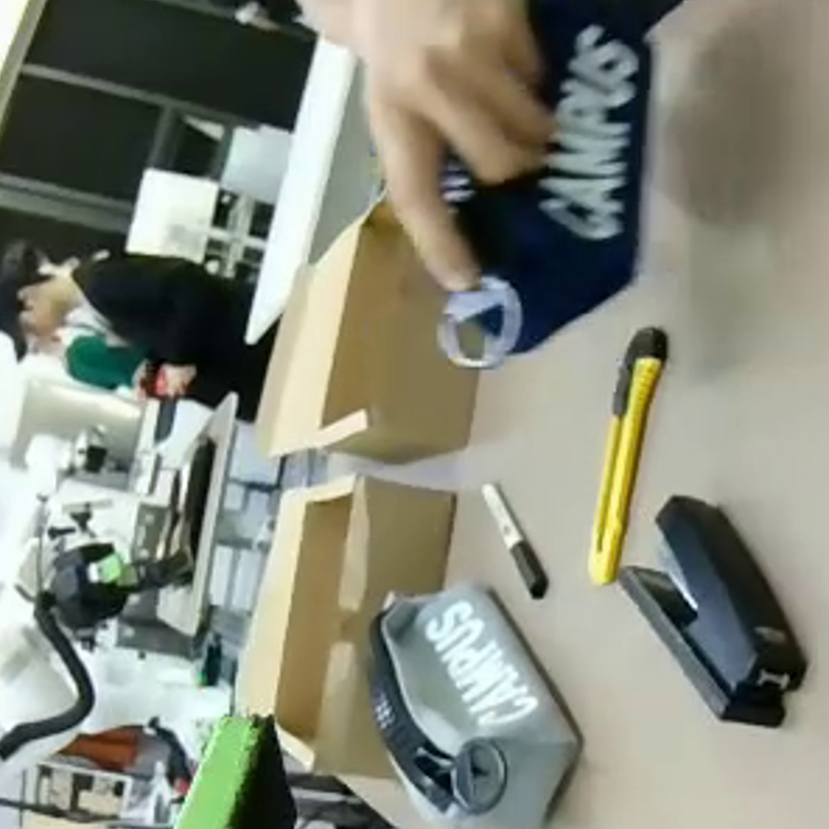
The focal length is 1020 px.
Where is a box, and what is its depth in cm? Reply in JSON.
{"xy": [357, 539], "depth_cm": 80.3}
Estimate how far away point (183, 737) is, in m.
2.439
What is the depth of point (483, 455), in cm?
80.0
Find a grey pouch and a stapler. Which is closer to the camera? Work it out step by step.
Grey pouch: at (477, 729), depth ≈ 56.6 cm
Stapler: at (712, 609), depth ≈ 43.1 cm
Compare the depths: 43.1 < 56.6
Answer: stapler
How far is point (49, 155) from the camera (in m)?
5.694
